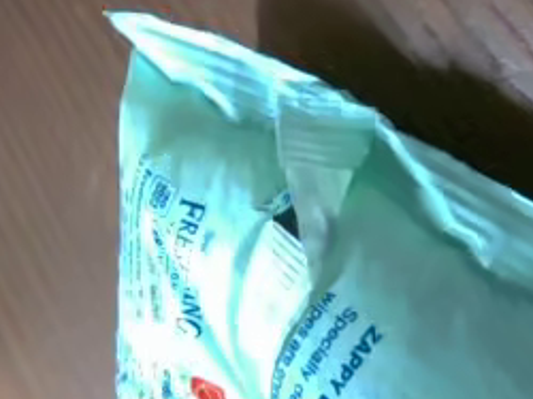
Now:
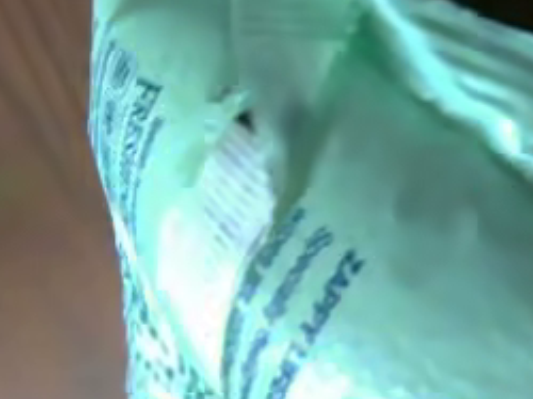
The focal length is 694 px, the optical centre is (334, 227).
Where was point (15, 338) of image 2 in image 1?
out of view
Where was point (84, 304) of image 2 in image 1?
out of view
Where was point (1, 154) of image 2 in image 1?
out of view
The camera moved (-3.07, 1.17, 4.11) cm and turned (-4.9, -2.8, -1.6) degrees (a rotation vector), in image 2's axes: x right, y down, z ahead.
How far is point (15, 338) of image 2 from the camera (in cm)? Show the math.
Match in image 1: out of view, so can't triangulate
Depth by eye ~ 18.8 cm
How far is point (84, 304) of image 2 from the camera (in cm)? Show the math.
Match in image 1: out of view, so can't triangulate
Depth by eye ~ 15.6 cm
